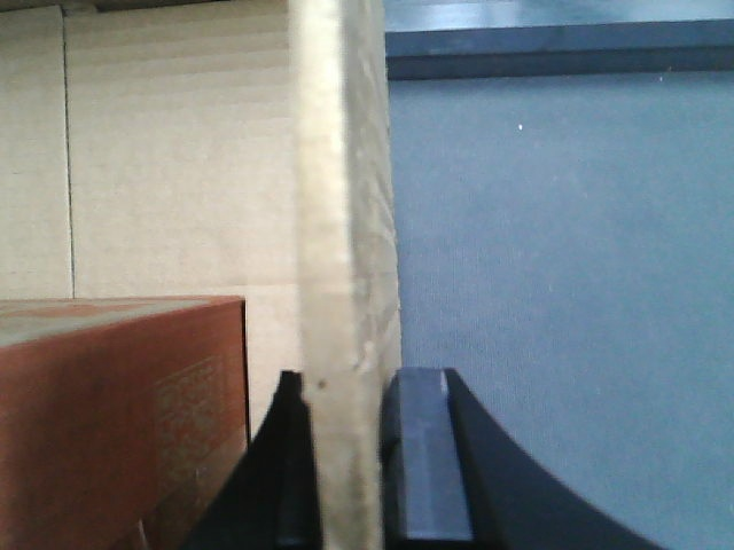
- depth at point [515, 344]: 53.5 cm
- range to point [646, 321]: 53.3 cm
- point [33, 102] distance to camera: 28.2 cm
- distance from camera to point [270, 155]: 27.1 cm
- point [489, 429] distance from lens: 8.9 cm
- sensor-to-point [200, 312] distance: 19.8 cm
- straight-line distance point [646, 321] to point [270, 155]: 41.8 cm
